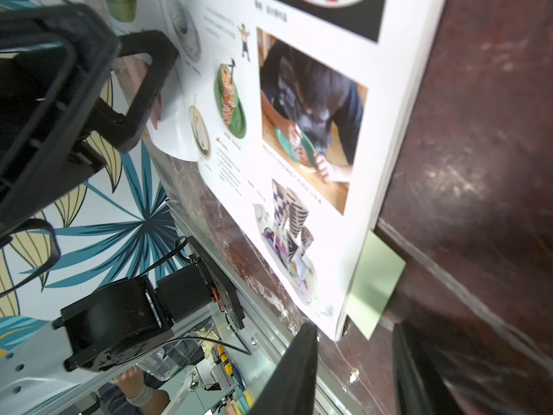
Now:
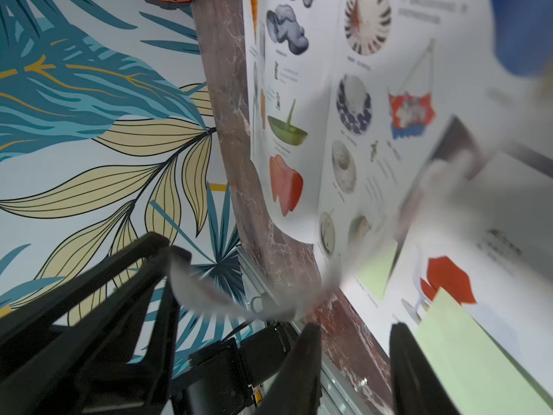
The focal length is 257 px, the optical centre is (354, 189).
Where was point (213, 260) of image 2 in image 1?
[139, 217]
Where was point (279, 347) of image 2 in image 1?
[200, 280]
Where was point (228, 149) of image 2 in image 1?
[125, 85]
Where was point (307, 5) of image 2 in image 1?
out of view
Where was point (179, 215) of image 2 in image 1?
hidden
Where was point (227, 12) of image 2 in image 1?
out of view
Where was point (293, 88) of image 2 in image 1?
out of view
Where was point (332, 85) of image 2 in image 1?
out of view
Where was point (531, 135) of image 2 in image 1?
out of view
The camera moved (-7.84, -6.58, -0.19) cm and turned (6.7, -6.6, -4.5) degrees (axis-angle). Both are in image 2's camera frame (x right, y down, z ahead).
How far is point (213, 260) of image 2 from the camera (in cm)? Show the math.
In image 1: (139, 217)
Lens distortion: small
Corrected for the turn = (139, 217) rotated by (-6.7, 6.6, 4.5) degrees = (180, 229)
Shift in x = 180 - 213 = -33 px
Pixels from centre = 180 - 354 = -174 px
Depth = (focal length · move right - pixels from centre · move ahead) / shift = (257 · (-7.84) - (-174) · (-0.19)) / (-33) = (-2014.88 - 33.06) / (-33) = -2047.94 / (-33) = 62.1 cm
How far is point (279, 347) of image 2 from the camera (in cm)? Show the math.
In image 1: (200, 280)
Lens distortion: small, but non-square pixels can throw off triangulation
Depth by eye ≈ 37.7 cm
